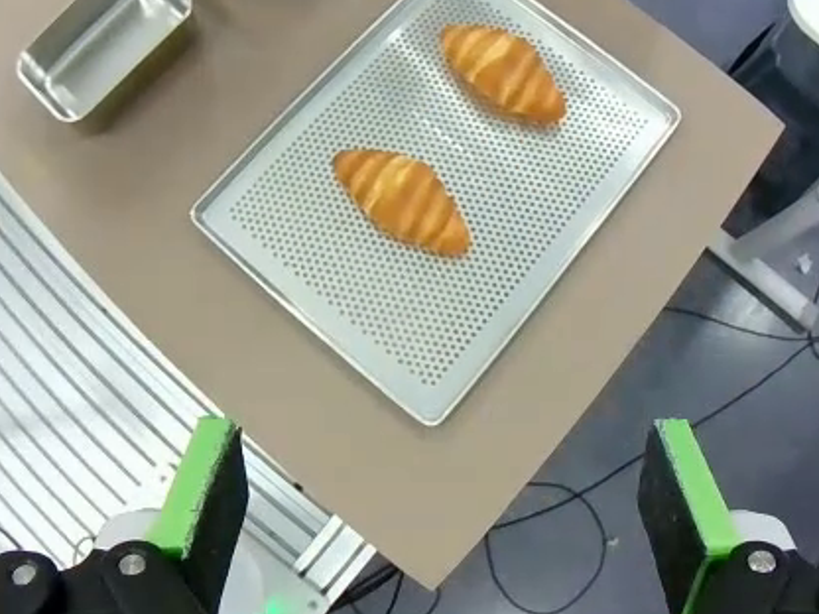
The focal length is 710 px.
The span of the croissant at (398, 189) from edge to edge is 6.9 cm.
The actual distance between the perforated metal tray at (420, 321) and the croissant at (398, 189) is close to 12.1 cm.
